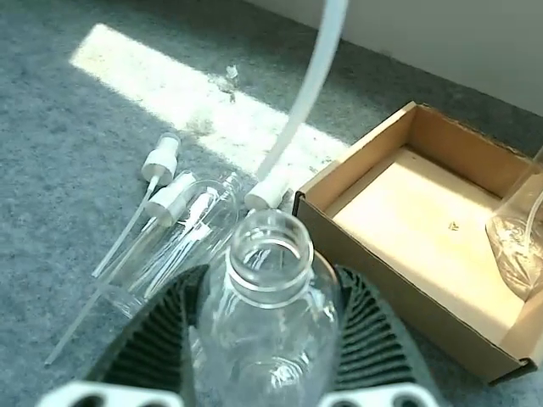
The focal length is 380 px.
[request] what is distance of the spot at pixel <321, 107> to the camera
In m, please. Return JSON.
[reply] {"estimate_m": 0.365}
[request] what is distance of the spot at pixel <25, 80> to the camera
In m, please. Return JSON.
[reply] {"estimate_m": 0.354}
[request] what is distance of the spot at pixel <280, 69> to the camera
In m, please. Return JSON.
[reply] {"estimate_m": 0.399}
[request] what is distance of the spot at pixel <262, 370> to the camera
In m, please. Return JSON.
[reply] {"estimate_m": 0.110}
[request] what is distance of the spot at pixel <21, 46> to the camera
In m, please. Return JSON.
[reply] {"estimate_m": 0.389}
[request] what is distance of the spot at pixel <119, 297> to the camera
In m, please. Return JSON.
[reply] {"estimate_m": 0.231}
